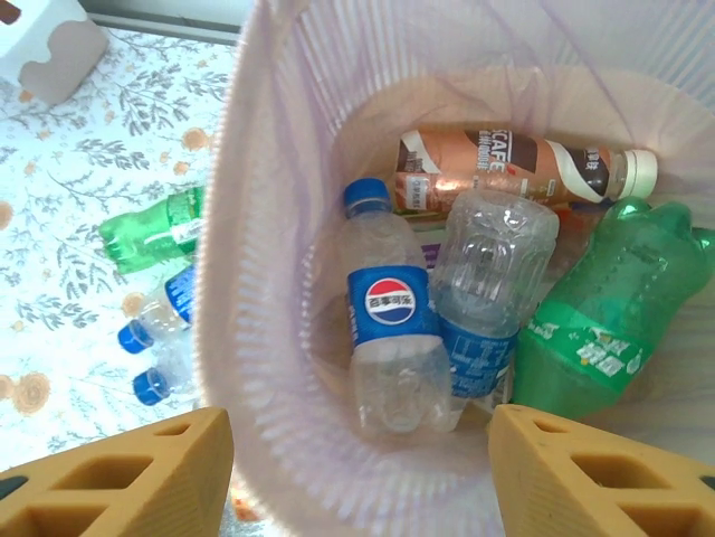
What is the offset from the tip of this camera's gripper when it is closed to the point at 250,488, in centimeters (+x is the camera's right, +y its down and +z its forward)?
(-3.2, 3.1, 3.5)

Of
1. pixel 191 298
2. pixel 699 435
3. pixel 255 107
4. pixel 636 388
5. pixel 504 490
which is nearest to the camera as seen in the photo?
pixel 504 490

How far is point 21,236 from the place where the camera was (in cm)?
51.5

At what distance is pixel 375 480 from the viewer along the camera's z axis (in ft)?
0.559

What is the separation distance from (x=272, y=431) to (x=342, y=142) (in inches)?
6.87

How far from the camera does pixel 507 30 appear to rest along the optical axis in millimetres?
218

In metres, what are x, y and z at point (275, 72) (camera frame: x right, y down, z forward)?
(-0.034, -0.079, 0.178)

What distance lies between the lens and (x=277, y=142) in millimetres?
185

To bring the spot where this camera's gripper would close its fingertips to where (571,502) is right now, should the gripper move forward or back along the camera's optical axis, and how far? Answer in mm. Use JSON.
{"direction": "back", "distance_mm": 33}

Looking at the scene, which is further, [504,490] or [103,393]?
[103,393]

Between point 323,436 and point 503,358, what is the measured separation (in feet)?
0.436

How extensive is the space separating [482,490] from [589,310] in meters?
0.113

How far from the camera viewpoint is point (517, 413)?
85mm

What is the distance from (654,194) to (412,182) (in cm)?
15.4

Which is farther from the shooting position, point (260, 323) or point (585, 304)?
point (585, 304)

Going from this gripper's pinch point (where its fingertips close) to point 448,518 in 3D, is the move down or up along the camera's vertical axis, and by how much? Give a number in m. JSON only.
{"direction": "down", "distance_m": 0.055}

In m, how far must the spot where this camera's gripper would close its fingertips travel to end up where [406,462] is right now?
0.117

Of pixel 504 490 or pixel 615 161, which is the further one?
pixel 615 161

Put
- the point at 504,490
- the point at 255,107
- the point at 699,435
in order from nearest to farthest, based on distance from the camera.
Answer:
the point at 504,490
the point at 255,107
the point at 699,435

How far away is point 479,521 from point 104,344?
0.445 meters

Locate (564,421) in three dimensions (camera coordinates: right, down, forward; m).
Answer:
(0.039, 0.029, 0.082)

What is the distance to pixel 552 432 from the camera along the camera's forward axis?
78 mm

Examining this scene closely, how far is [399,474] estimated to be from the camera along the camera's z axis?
18.1 centimetres

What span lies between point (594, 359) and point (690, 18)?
16.6 cm

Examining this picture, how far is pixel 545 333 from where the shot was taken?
237 mm

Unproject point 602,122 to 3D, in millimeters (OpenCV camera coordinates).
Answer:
(149, -89, 267)

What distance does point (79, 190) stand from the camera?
0.517 metres
